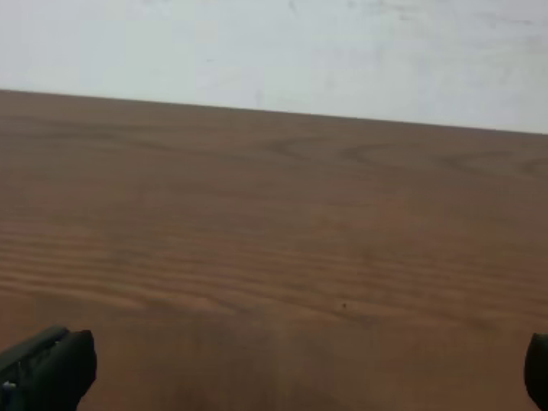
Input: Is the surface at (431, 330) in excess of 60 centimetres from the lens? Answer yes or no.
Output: no
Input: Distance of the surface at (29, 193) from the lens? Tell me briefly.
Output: Approximately 43.1 centimetres.
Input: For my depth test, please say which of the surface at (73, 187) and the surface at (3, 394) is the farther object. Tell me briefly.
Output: the surface at (73, 187)
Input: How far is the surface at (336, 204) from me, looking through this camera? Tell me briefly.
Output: Approximately 43.3 centimetres.
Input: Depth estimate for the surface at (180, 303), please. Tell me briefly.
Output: Depth: 32.9 centimetres.
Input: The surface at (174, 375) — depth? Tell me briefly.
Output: That's 28.3 centimetres.
